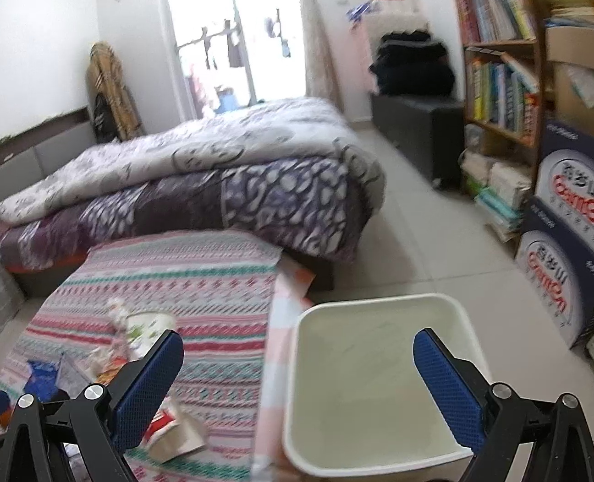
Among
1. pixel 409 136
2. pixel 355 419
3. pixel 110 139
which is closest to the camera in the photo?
pixel 355 419

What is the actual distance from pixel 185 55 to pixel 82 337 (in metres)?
2.771

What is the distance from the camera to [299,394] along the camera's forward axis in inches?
10.99

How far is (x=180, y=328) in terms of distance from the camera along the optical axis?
37.0 centimetres

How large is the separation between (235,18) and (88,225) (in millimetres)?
2396

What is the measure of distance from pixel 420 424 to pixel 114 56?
340.6 centimetres

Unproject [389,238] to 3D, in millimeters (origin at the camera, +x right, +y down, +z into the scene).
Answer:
(314, -11, 930)

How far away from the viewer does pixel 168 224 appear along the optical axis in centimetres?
63.8

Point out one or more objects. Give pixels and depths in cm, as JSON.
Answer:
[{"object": "white bin", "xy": [385, 316], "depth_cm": 36.5}]

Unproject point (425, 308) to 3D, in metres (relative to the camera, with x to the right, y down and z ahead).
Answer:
(0.176, 0.091, 0.351)

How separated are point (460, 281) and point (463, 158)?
61.6cm

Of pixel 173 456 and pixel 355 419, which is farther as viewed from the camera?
pixel 355 419

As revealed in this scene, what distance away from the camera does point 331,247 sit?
0.587m

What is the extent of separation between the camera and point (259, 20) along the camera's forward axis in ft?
6.537

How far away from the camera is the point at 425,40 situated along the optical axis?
4.439ft

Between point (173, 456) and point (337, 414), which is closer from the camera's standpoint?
point (173, 456)

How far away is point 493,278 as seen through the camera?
676mm

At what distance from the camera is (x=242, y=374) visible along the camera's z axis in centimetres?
29.2
